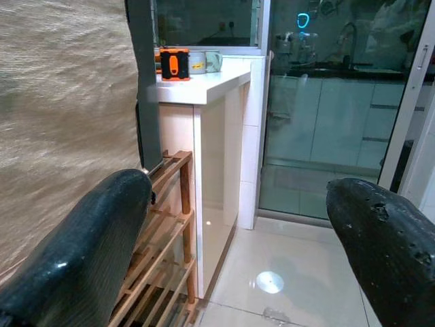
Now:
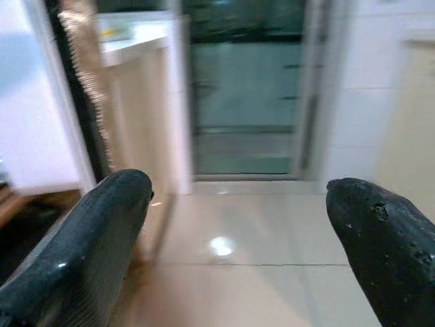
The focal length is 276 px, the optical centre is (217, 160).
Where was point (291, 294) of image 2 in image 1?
out of view
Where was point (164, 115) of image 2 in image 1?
[235, 146]
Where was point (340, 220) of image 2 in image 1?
on the gripper
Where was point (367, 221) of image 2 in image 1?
on the gripper
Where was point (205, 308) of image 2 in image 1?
out of view
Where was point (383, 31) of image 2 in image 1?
out of view
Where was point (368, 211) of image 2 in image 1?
on the gripper
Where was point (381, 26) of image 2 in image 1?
out of view
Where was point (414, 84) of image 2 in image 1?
out of view
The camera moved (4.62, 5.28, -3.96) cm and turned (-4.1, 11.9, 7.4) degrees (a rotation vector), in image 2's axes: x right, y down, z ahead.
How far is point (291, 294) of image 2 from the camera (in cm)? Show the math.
In image 1: out of view, so can't triangulate
Depth ~ 89.0 cm
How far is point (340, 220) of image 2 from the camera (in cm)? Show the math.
In image 1: it moves with the camera, so can't triangulate
Depth ~ 9.0 cm
